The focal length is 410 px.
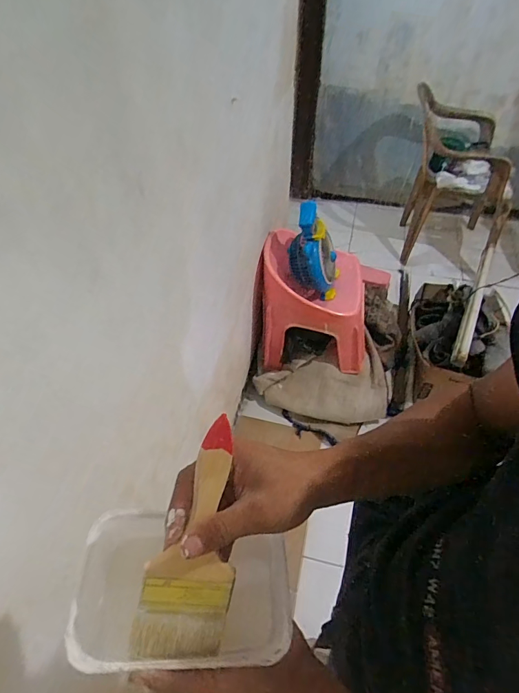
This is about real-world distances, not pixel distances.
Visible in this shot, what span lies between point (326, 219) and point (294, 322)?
1040 mm

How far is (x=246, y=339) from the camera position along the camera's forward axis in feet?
4.59

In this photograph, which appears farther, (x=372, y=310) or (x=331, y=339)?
(x=372, y=310)

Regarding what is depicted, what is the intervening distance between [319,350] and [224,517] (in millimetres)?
1188

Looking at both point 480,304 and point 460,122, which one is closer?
point 480,304

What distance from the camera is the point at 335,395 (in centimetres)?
149.5

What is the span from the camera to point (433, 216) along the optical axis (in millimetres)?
2228

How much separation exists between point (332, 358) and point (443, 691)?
1.18m

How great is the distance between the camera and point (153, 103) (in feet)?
4.16

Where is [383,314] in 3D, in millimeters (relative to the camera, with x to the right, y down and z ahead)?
(472, -122, 1574)

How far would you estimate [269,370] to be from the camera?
150.8 centimetres

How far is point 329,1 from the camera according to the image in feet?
4.51

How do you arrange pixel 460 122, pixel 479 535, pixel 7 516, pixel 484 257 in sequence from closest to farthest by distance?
pixel 479 535
pixel 7 516
pixel 484 257
pixel 460 122

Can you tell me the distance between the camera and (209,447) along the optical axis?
0.29 m

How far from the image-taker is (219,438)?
0.29 m

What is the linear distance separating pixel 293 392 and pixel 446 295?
688mm

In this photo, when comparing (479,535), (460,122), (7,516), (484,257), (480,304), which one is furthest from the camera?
(460,122)

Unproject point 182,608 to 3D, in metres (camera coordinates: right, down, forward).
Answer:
(-0.055, 0.189, 0.299)

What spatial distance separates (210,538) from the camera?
0.29m

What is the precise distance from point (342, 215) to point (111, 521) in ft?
6.98

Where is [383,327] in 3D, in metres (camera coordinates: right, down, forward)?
(0.457, -0.070, 1.523)

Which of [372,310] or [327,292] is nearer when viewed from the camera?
[327,292]

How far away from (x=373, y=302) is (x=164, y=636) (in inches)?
57.24
